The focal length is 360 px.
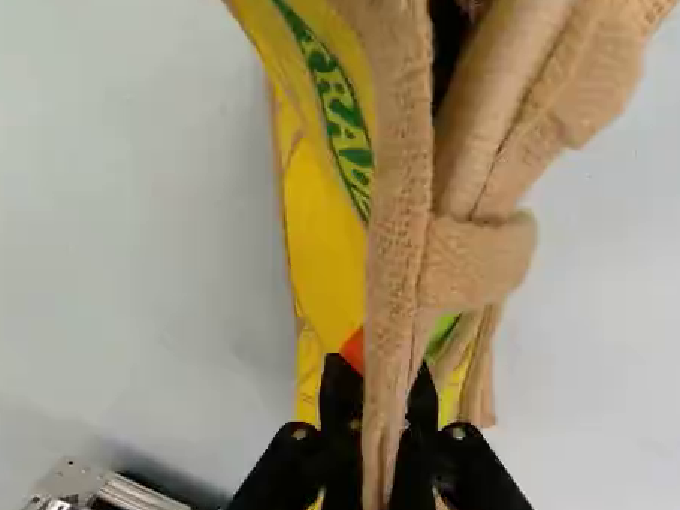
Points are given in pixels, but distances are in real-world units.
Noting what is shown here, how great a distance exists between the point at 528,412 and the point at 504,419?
34 mm

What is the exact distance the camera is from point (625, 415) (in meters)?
0.437

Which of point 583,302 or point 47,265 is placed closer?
point 583,302

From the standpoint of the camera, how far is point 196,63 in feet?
1.253

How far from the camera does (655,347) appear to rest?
407 millimetres

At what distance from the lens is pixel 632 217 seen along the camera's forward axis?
1.218 ft

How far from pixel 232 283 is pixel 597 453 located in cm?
55.7

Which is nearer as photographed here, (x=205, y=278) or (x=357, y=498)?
(x=357, y=498)

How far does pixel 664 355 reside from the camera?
408 mm

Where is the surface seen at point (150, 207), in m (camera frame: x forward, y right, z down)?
(0.425, -0.208, -0.051)

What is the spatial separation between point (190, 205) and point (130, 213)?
0.227 feet

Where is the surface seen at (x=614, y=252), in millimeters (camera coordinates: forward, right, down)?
(383, 317, -4)

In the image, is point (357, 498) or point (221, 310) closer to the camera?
point (357, 498)

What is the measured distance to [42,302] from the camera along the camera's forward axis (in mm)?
473

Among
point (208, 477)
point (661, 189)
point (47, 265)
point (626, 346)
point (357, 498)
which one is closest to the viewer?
point (357, 498)

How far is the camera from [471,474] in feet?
0.338

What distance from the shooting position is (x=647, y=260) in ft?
1.251

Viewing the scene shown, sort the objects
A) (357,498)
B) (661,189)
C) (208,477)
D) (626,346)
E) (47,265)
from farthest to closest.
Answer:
(208,477)
(47,265)
(626,346)
(661,189)
(357,498)

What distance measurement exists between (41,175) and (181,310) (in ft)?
0.672

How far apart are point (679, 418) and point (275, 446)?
23.79 inches

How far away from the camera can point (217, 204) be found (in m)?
0.416

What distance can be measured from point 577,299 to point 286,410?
15.75 inches

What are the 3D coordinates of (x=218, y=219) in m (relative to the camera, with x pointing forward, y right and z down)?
(0.420, -0.133, -0.038)
